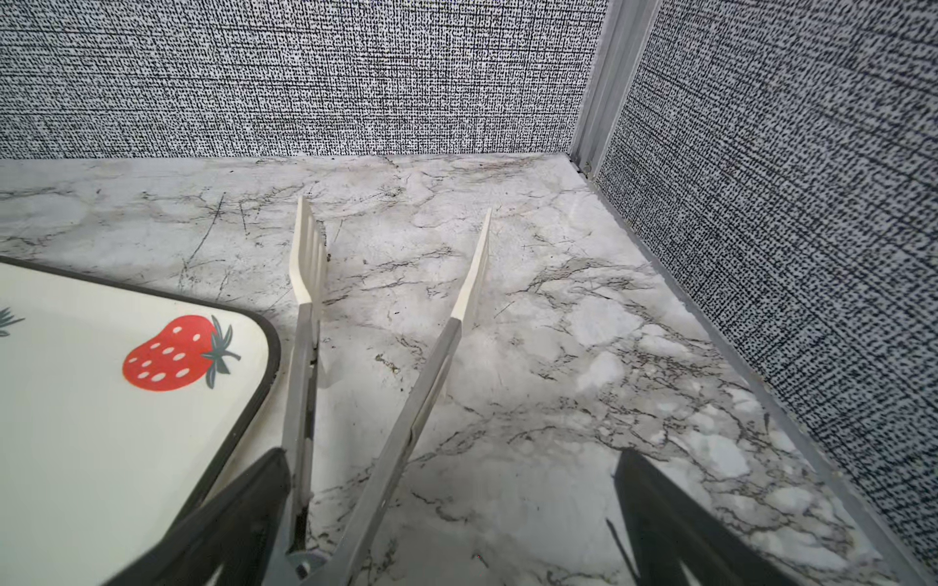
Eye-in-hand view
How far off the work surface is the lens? Approximately 18.3 centimeters
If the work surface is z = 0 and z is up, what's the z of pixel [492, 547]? Approximately 0.0 centimeters
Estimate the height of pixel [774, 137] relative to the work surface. Approximately 9.6 centimeters
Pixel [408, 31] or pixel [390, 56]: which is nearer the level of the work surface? Pixel [390, 56]
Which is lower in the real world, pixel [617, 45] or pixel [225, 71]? Pixel [225, 71]
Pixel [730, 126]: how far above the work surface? Approximately 9.0 centimeters
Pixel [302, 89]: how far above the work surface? Approximately 5.4 centimeters
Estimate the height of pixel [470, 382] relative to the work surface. Approximately 0.0 centimeters
